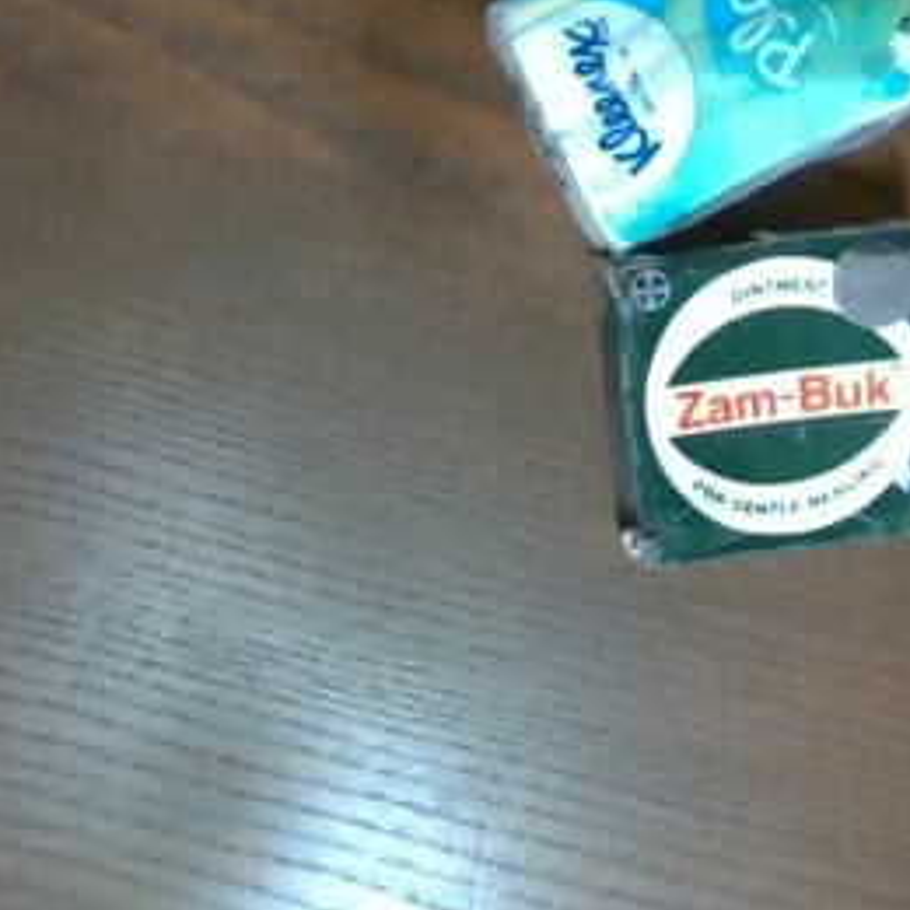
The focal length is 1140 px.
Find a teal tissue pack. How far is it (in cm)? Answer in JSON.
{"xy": [722, 43], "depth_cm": 20.2}
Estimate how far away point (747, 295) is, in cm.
22.0
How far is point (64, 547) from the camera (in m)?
0.249
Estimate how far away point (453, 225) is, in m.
0.239
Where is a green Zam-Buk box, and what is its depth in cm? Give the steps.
Location: (768, 348)
Opposite edges: (761, 242), (793, 544)
Size in the image = sqrt((793 - 761)**2 + (544 - 242)**2) = 304 px
Real size ~ 6.1 cm
Distance from the camera = focal length * real size / size in the image = 1140 * 6.1 / 304 = 22.9 cm
